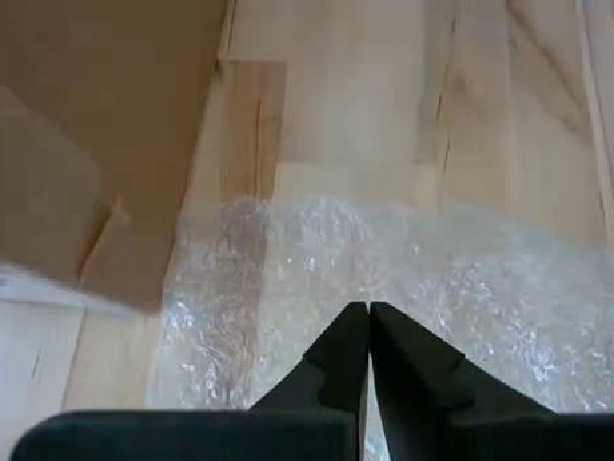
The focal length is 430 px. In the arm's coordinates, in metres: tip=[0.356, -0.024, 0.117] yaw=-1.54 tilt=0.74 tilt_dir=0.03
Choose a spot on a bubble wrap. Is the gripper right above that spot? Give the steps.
Bubble wrap: pixel (611, 332)
Where the gripper would land: (351, 371)
Error right in the image ≈ 0.137 m
Error up in the image ≈ 0.018 m
Image right, in the arm's axes = (cos(yaw), sin(yaw)) = (cos(-1.54), sin(-1.54)) = (0.031, -1.000)
Image up, in the arm's axes = (-sin(yaw), cos(yaw)) = (1.000, 0.031)
Move = error right × image right + error up × image up = 0.137 × (0.031, -1.000) + 0.018 × (1.000, 0.031) = (0.022, -0.136) m
New position = tip + move = (0.356, -0.024) + (0.022, -0.136) = (0.378, -0.160) m
Length of the move = √(0.022² + (-0.136)²) = 0.138 m
Lined up (within 0.02 m)? 0.138 ≥ 0.02, so no
